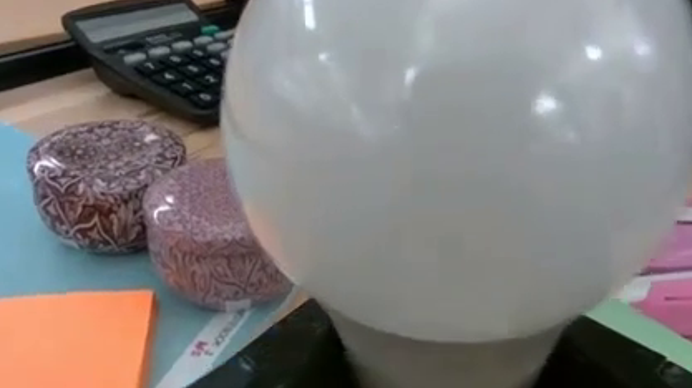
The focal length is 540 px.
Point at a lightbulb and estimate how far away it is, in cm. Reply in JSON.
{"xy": [467, 146], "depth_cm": 5.1}
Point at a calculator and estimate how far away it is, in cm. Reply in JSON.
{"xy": [160, 48], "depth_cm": 38.2}
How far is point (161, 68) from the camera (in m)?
0.362
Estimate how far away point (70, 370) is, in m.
0.168
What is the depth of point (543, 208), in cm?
5.2
